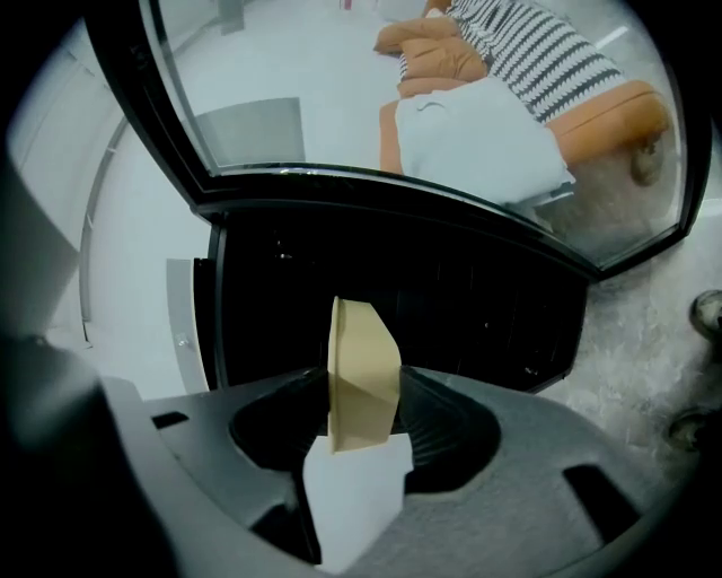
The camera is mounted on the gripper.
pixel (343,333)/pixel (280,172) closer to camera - Pixel (343,333)
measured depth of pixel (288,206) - 17 cm
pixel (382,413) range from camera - 9 cm
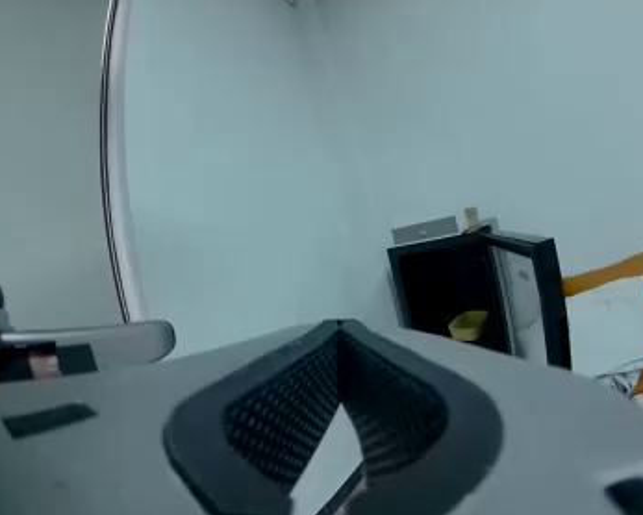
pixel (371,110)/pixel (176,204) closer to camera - Pixel (176,204)
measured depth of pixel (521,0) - 71 cm
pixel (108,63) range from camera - 71 cm
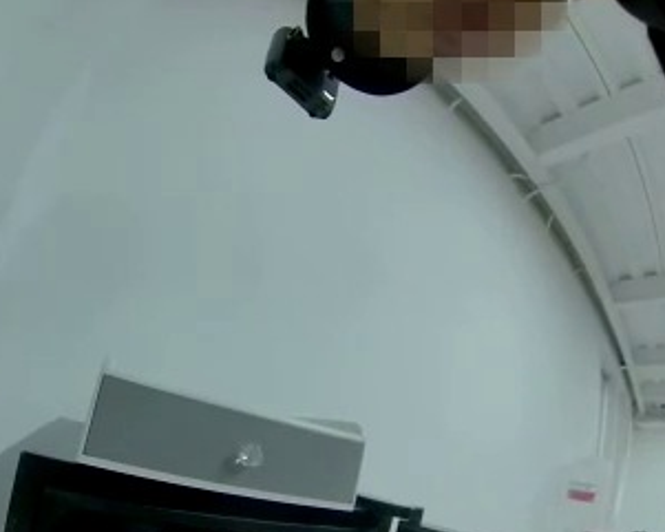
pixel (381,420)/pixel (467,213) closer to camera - Pixel (381,420)
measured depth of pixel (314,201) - 88 cm
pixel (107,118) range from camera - 59 cm
